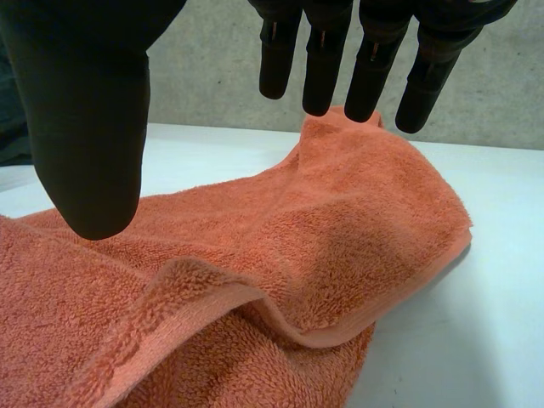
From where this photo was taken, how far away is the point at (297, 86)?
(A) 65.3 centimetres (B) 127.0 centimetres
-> A
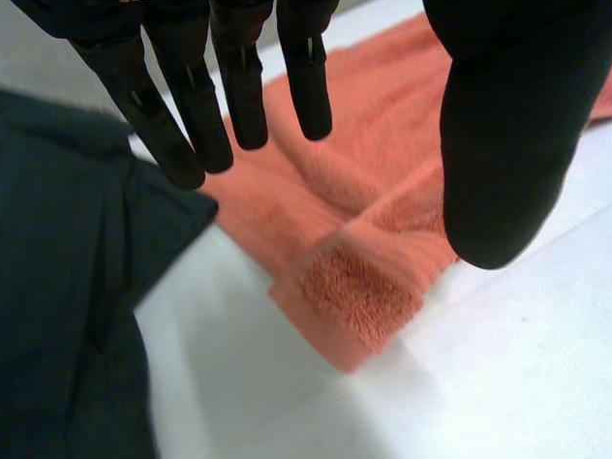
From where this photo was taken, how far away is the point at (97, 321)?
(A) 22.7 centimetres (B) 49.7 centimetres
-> A
